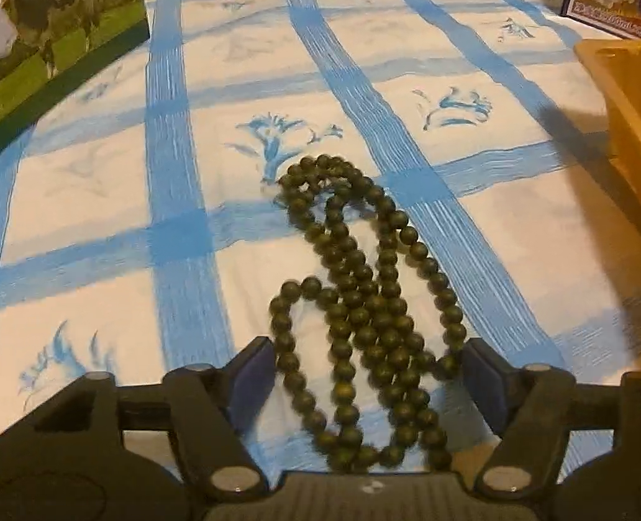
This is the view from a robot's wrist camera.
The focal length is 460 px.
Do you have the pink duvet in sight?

no

